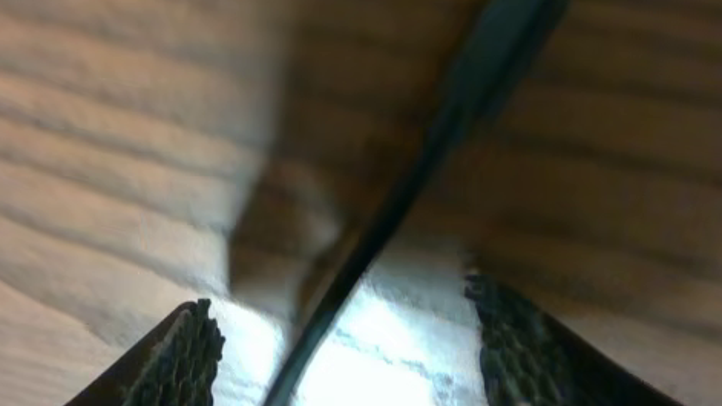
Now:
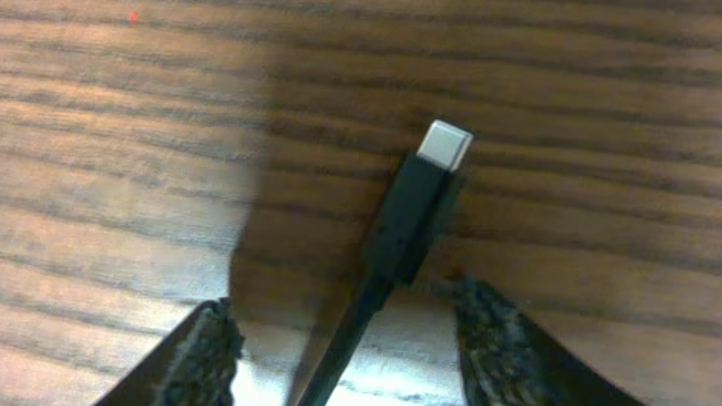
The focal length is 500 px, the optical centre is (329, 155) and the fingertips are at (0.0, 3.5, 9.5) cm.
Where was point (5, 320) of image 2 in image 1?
[54, 153]
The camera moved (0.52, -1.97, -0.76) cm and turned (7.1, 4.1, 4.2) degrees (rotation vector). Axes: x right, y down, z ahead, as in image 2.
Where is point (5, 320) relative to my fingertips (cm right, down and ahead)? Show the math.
Match in image 1: (54, 153)
Lens distortion: small
Without the rotation = (54, 153) rotated by (-7.1, -4.1, -4.2) degrees = (5, 239)
Disparity in y = 239 - 320 = -81 px
Pixels from centre = 239 - 155 = 84 px
Depth = (focal length × move down - pixels from centre × move ahead) / disparity = (500 × (-1.97) - 84 × (-0.76)) / (-81) = (-985 - (-63.84)) / (-81) = -921.16 / (-81) = 11.4 cm
Right of the camera = (x - centre x) × depth / focal length = (5 - 329) × 11.4 / 500 = -7.4 cm
Down from the camera = (y - centre y) × depth / focal length = (320 - 155) × 11.4 / 500 = 3.8 cm
Offset = (right, down, depth) - fingertips = (-7.4, 3.8, 11.4) - (0.0, 3.5, 9.5) = (-7.4, 0.3, 1.9) cm
Would the fingertips close on that exact spot? no
